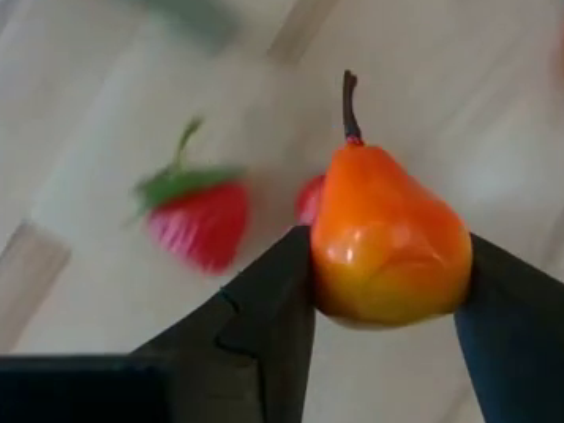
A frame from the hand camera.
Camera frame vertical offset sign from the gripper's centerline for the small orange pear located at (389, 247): up
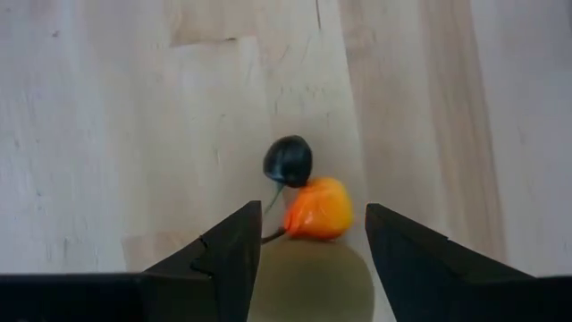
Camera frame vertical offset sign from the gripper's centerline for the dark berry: up
